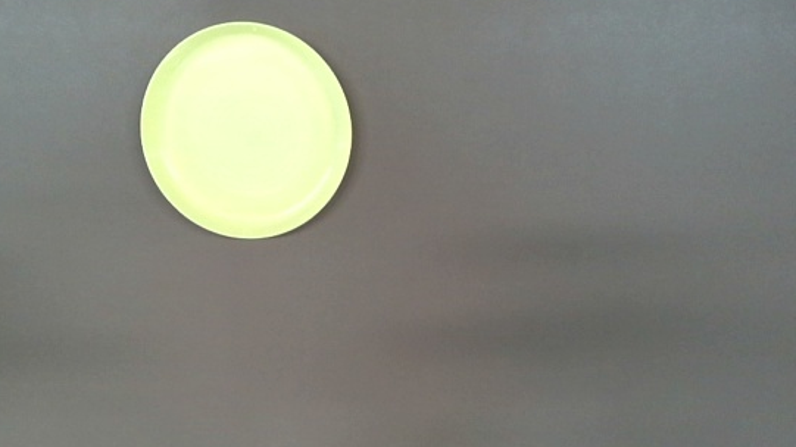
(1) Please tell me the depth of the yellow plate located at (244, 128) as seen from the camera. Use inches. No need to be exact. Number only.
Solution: 20
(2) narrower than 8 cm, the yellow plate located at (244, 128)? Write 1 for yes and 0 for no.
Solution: 0
